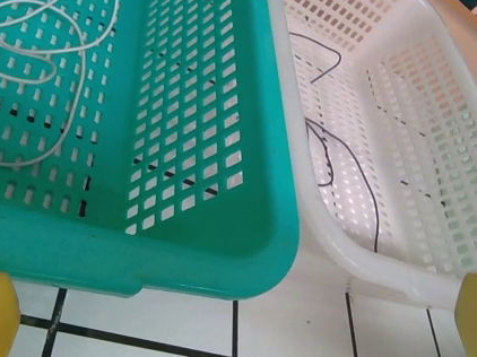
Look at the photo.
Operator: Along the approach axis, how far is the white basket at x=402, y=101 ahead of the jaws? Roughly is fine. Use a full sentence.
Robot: To be level with the white basket at x=402, y=101, the gripper must still advance 36 cm.
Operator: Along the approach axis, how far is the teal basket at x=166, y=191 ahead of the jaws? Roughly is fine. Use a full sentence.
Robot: To be level with the teal basket at x=166, y=191, the gripper must still advance 11 cm.
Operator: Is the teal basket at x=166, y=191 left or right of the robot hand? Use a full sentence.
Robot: In the photo, the teal basket at x=166, y=191 is found to the left of the gripper.
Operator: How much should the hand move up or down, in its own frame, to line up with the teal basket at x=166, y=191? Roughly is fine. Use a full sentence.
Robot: The up/down move of the end effector in its own frame that lines it up with the teal basket at x=166, y=191 is 5 cm down.
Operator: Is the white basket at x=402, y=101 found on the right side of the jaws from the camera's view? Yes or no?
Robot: yes
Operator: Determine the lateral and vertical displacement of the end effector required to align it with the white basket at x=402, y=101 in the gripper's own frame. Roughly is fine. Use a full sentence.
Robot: In gripper coordinates, pointing the fingers straight at the white basket at x=402, y=101 calls for a shift of 18 cm right and 11 cm down.
